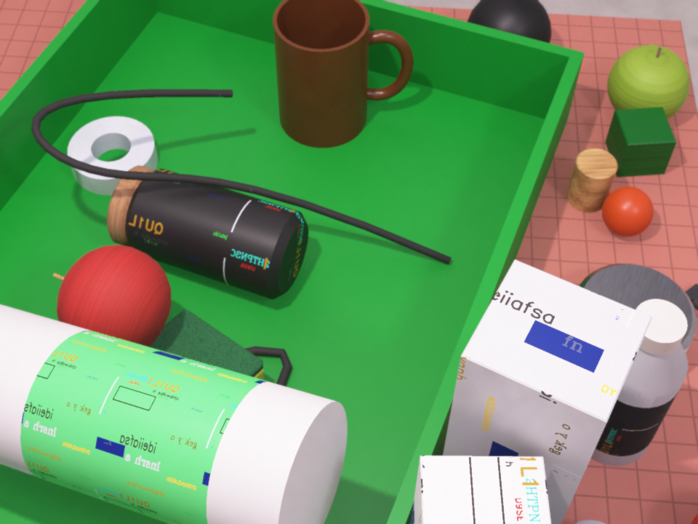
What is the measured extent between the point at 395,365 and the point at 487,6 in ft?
1.082

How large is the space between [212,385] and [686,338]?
13.43 inches

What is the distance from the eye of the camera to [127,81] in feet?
2.886

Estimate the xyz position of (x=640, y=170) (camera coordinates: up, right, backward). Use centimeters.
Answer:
(7.4, 23.7, -81.4)

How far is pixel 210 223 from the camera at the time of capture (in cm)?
70.3

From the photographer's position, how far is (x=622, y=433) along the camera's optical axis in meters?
0.630

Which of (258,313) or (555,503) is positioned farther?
(258,313)

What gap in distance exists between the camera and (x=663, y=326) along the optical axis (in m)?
0.572

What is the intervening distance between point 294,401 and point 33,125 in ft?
0.990

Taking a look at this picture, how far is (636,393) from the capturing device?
1.940 ft

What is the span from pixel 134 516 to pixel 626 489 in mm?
319

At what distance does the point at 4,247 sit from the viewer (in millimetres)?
768

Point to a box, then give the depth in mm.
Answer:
(543, 377), 460 mm

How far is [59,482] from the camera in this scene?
55.1cm

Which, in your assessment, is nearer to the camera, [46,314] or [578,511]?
[578,511]

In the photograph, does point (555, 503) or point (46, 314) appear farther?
point (46, 314)

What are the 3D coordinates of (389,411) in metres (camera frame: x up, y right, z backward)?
(-0.102, 0.028, -0.686)

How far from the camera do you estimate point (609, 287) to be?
2.329 feet
